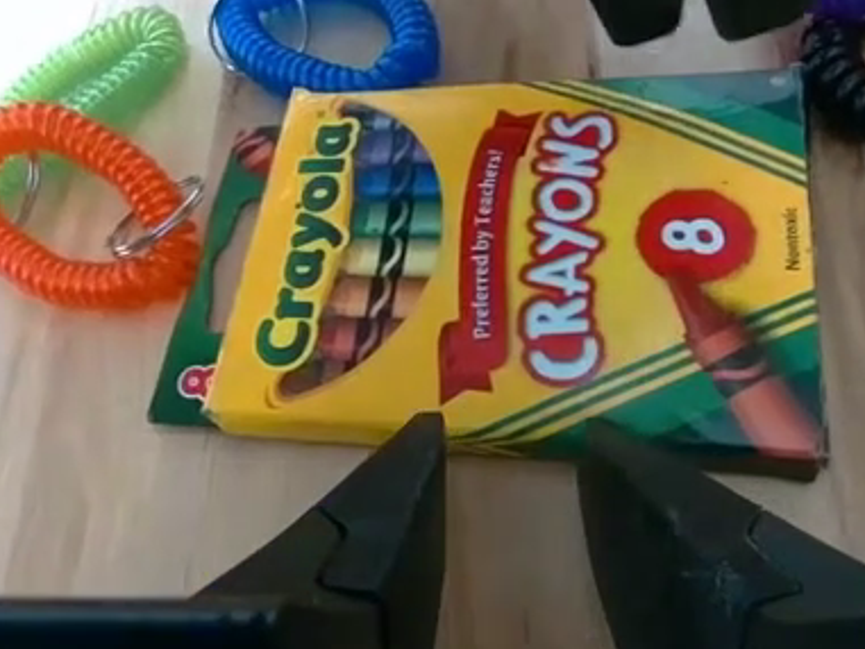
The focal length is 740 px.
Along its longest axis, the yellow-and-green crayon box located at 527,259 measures 11 centimeters.
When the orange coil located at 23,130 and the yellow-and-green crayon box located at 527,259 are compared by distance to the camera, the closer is the yellow-and-green crayon box.
